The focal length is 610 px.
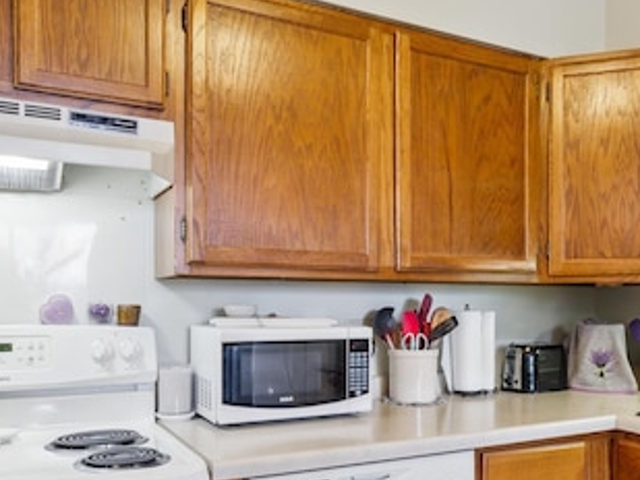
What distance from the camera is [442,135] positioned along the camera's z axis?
2.02 metres

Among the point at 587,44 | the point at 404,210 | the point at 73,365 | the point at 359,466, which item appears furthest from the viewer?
the point at 587,44

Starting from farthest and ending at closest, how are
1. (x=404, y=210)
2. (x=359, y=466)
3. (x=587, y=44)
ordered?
(x=587, y=44) → (x=404, y=210) → (x=359, y=466)

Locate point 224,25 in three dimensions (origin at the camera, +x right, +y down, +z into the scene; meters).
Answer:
(-0.25, -0.57, 1.76)

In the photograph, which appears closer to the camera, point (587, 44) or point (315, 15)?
point (315, 15)

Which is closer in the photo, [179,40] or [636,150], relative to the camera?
[179,40]

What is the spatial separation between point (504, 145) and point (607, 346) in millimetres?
862

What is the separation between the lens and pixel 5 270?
5.58 feet

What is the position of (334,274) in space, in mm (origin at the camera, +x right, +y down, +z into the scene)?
(47, 108, 1827)

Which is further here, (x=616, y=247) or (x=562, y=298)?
(x=562, y=298)

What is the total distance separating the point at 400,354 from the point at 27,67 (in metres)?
1.31

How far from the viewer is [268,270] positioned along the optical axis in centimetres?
174

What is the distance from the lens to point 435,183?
199 cm

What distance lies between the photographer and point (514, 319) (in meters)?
2.41

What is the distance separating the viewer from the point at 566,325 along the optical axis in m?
2.52

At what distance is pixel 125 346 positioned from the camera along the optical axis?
5.55 ft

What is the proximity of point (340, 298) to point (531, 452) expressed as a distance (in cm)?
82

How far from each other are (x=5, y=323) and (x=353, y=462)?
1.02 m

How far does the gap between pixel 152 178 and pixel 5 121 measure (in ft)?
1.32

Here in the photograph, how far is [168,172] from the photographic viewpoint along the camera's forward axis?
1667 mm

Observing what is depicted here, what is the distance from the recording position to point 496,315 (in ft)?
7.67

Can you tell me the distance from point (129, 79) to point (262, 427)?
0.96 metres

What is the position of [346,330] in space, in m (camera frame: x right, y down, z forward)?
(0.08, 0.27, 1.77)
